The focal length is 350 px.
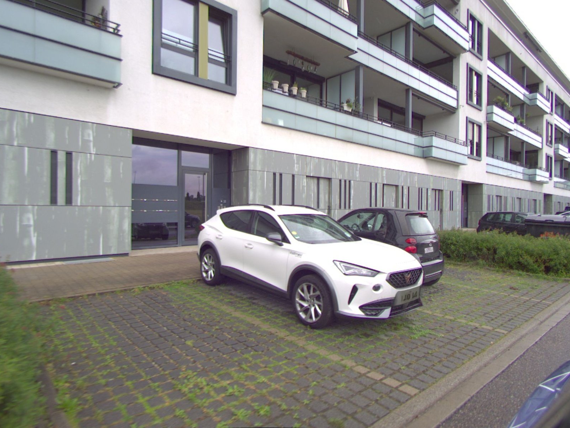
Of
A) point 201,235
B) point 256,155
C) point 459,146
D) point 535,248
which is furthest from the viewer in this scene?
point 459,146

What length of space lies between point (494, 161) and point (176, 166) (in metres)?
26.2

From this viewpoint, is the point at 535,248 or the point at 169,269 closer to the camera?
the point at 169,269

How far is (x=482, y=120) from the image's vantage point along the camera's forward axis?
2623 cm

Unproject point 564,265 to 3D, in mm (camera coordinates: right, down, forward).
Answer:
(6691, 1197, 8892)

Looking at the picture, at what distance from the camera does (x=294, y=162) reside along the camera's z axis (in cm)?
1332

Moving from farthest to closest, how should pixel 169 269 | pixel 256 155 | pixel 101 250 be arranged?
pixel 256 155
pixel 101 250
pixel 169 269

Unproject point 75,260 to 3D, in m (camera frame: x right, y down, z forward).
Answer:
(-5.08, 1.07, 8.30)

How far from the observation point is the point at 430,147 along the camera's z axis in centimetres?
2023

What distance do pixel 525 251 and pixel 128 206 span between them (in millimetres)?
10298

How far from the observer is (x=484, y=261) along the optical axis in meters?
9.91

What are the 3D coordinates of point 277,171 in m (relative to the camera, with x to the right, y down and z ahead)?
(-0.29, -1.47, 12.70)

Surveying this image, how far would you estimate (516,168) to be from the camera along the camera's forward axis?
31733mm

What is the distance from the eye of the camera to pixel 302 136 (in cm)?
1355

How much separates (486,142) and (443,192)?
25.1 ft

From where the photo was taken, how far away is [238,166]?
1234cm

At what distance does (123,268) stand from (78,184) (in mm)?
2491

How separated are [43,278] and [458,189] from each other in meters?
23.4

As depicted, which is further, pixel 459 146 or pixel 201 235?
pixel 459 146

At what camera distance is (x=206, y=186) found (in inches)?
472

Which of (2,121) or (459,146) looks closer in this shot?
(2,121)

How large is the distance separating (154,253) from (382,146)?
11954 millimetres

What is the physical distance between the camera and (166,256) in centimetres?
930
